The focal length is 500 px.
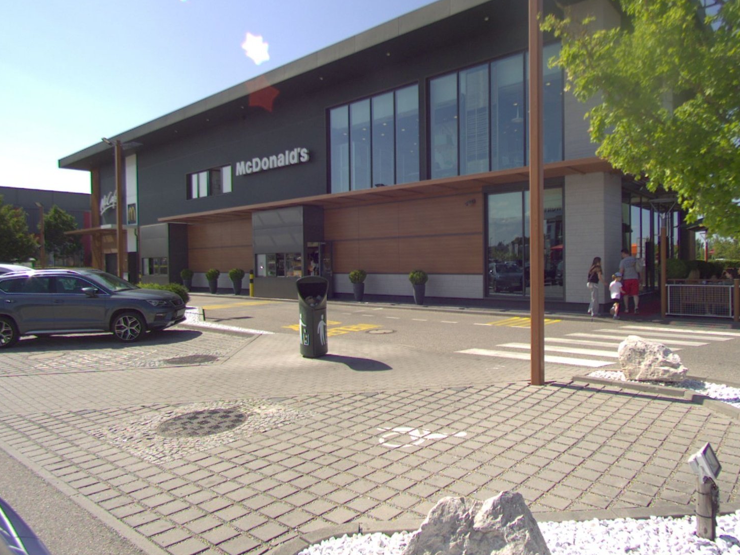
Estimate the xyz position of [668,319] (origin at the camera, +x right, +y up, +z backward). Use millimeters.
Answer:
(7536, -1024, -12268)

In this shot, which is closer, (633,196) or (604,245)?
(604,245)

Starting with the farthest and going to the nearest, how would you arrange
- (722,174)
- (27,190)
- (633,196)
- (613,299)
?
(27,190)
(633,196)
(613,299)
(722,174)

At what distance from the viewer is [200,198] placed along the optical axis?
94.5ft

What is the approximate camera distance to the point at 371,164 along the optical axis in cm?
1968

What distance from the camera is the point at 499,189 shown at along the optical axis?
1573cm

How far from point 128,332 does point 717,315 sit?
13.8m

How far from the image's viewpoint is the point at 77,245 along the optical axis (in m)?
70.9

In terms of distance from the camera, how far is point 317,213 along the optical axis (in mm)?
21352

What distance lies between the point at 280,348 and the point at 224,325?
5153 millimetres

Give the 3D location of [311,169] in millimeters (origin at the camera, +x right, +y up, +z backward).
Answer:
(-2486, 4552, -21939)

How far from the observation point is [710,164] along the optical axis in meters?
2.12

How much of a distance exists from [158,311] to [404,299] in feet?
30.5

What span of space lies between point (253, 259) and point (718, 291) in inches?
767

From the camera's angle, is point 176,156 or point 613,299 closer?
point 613,299

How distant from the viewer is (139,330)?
11.5 m

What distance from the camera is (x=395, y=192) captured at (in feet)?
57.3

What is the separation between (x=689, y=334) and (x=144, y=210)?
31.9 metres

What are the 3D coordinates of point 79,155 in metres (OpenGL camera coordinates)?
(-19.84, 8.19, -35.74)

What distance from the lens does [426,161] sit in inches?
700

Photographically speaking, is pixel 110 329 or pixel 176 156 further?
pixel 176 156

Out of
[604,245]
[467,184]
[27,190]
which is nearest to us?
[604,245]

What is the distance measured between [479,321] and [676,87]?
11539mm
